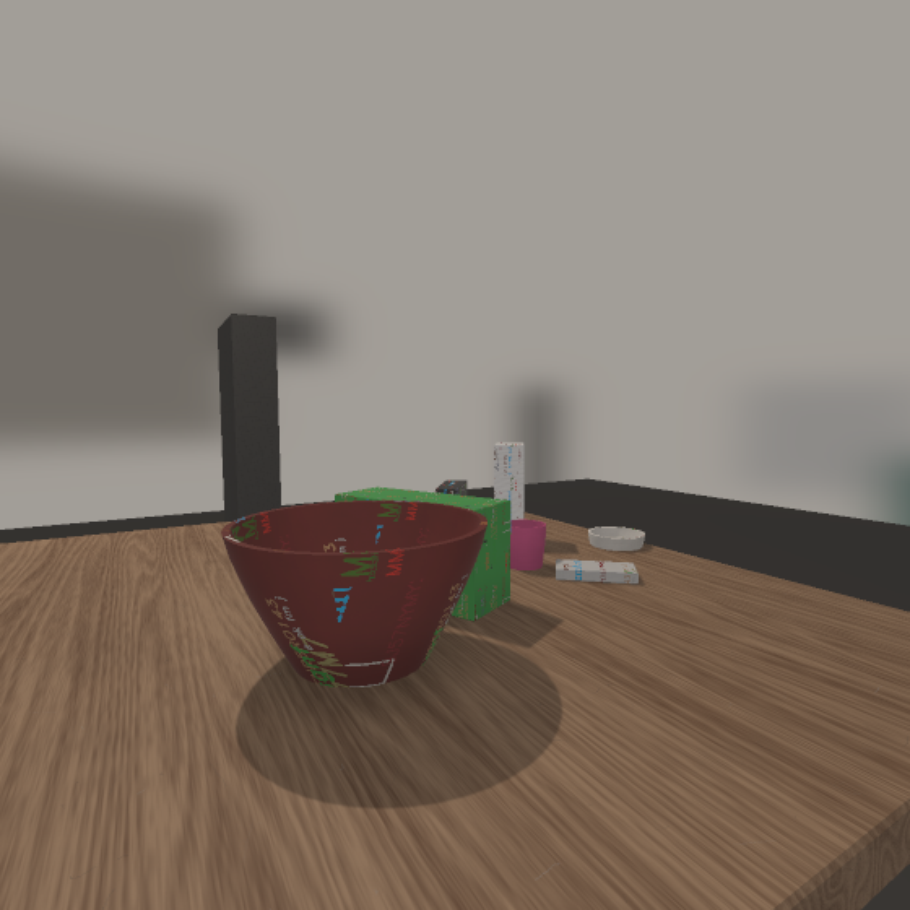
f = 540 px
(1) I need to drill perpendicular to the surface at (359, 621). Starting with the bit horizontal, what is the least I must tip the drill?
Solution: roughly 24°
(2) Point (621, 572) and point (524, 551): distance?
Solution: roughly 100 mm
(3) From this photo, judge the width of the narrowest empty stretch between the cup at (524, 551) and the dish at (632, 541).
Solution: roughly 101 mm
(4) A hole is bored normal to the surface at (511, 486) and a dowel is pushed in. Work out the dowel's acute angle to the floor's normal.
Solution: roughly 90°
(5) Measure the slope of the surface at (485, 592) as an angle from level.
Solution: roughly 90°
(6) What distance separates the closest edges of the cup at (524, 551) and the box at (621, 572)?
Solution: roughly 15 mm
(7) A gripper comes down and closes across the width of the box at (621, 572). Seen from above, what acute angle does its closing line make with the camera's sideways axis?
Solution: roughly 79°
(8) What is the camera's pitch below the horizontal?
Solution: roughly 5°
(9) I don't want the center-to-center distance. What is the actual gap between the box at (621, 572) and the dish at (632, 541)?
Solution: roughly 90 mm
